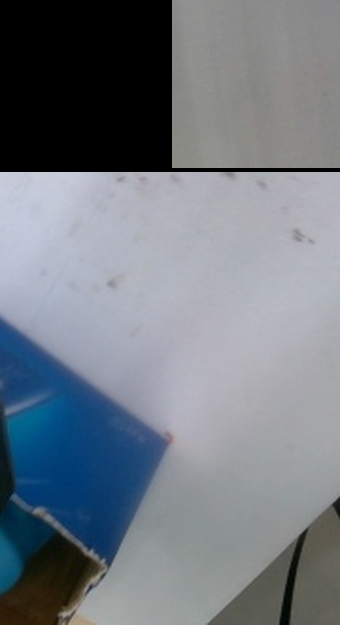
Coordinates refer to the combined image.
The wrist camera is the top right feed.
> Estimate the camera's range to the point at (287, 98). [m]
0.232
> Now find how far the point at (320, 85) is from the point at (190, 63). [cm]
9.7
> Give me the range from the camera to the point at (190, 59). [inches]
9.0
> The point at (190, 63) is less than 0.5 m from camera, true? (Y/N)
Y.
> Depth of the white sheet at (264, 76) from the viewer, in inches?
9.1
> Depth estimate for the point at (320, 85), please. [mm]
235
